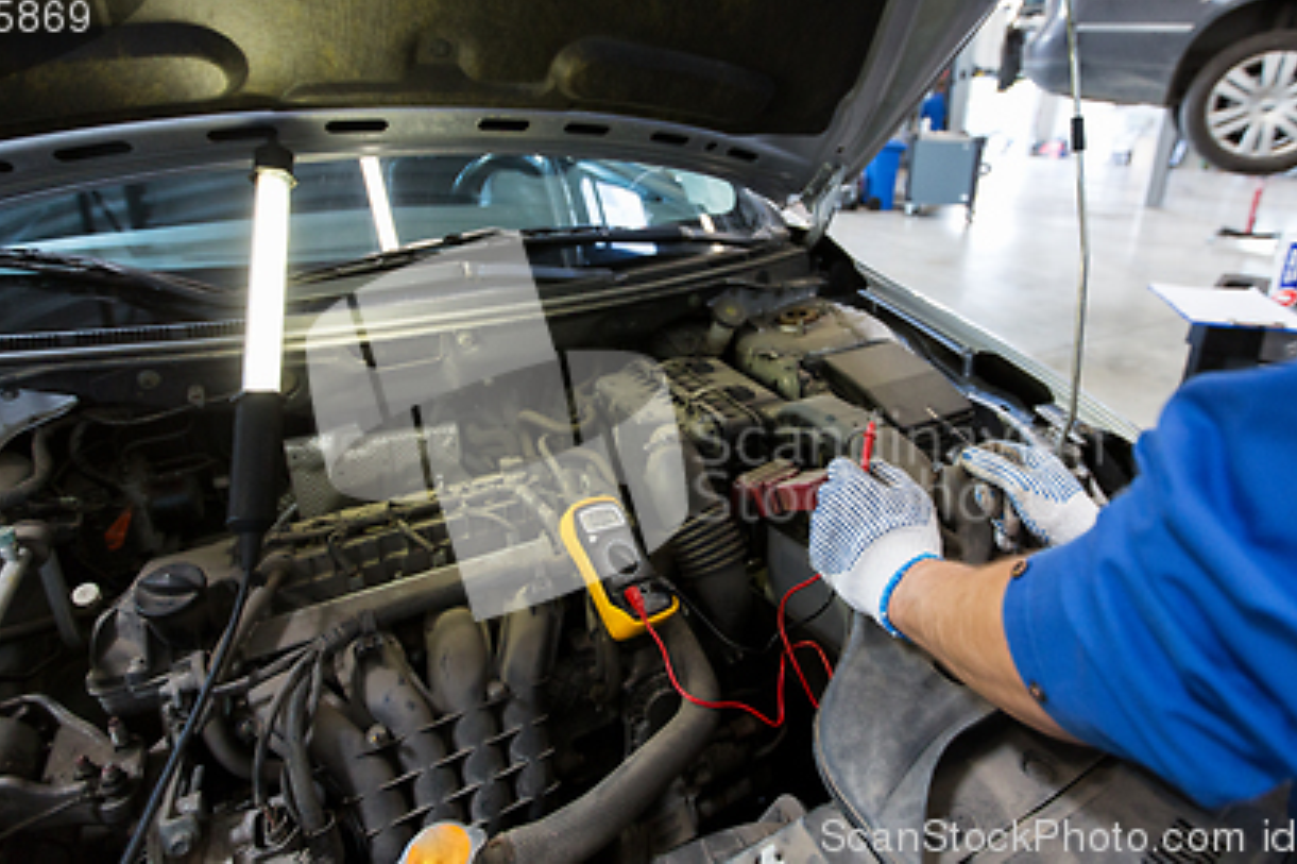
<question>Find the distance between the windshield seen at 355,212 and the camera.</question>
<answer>128.2cm</answer>
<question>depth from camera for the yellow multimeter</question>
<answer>93.4cm</answer>
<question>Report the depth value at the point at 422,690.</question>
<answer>89.1cm</answer>
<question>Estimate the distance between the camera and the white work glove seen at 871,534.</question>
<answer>83.7cm</answer>
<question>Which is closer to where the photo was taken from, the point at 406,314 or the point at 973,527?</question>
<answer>the point at 973,527</answer>
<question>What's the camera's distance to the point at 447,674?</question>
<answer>89.7cm</answer>
